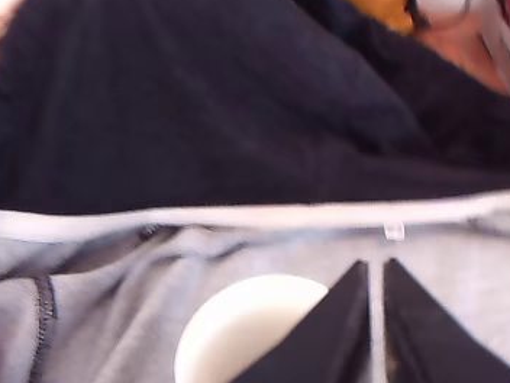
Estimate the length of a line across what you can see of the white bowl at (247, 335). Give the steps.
True size ~ 7.4 cm
Opposite edges: (174, 376), (299, 277)
Apparent size = sqrt((299 - 174)**2 + (376 - 277)**2) = 159 px
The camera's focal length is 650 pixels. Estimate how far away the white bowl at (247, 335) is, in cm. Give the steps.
Distance = focal length * true size / apparent size = 650 * 7.4 / 159 = 30.3 cm
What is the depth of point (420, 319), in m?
0.103
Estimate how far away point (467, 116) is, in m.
0.494
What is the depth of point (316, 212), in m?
0.411
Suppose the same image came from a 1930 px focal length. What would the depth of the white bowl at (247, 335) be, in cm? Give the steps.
Distance = focal length * true size / apparent size = 1930 * 7.4 / 159 = 89.8 cm
